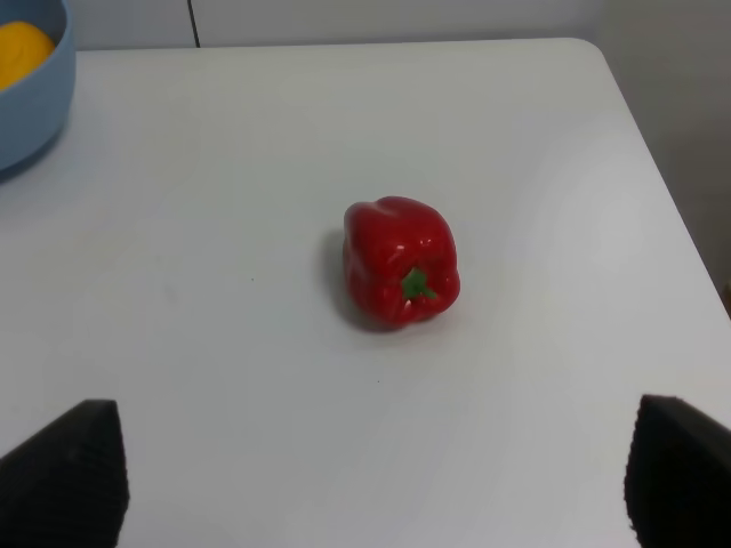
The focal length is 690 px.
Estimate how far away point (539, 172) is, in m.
0.560
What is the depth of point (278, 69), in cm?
65.0
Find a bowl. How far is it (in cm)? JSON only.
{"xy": [30, 97], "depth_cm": 47.8}
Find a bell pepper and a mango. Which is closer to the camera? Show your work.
Bell pepper: at (400, 260), depth ≈ 41.8 cm
Mango: at (21, 48), depth ≈ 52.6 cm
Comparison: 41.8 < 52.6
Closer: bell pepper
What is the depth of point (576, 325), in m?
0.461
